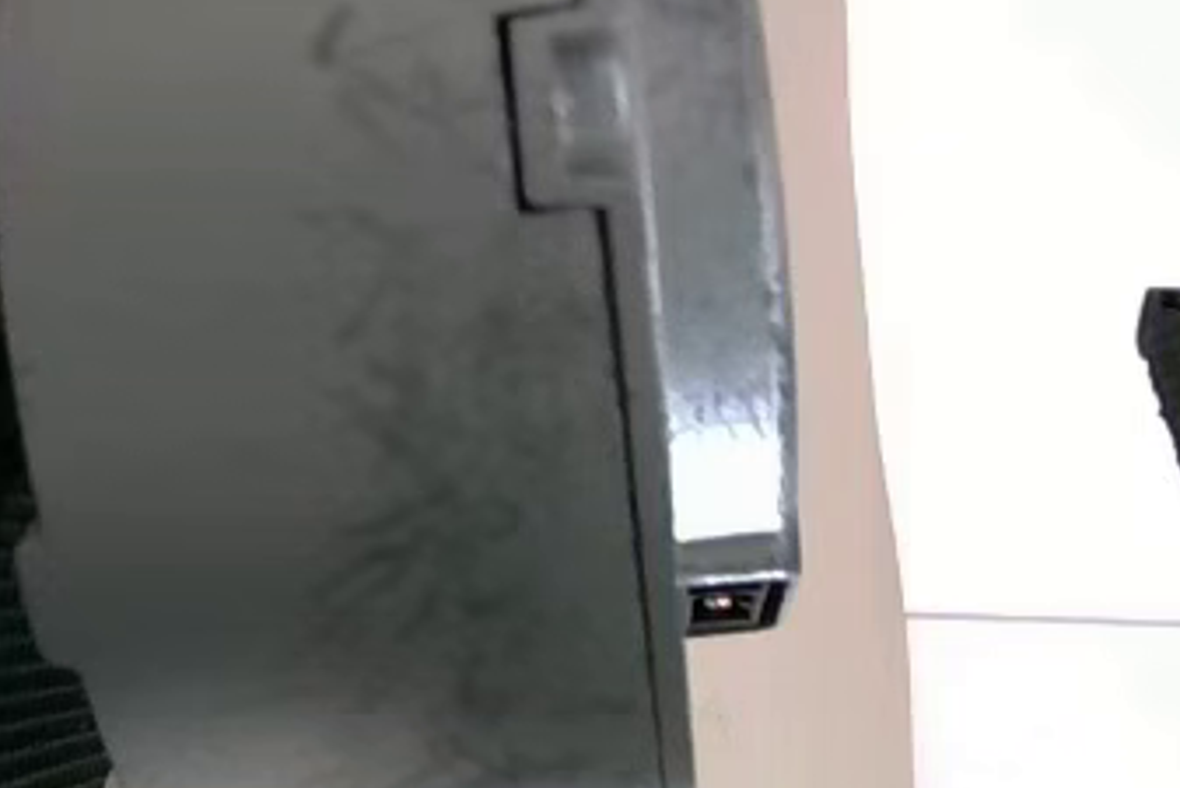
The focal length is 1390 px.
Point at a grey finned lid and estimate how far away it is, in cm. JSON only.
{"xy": [390, 236], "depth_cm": 6.2}
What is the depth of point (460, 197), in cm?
6.2
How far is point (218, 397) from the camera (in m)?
0.06
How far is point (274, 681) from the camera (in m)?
0.07
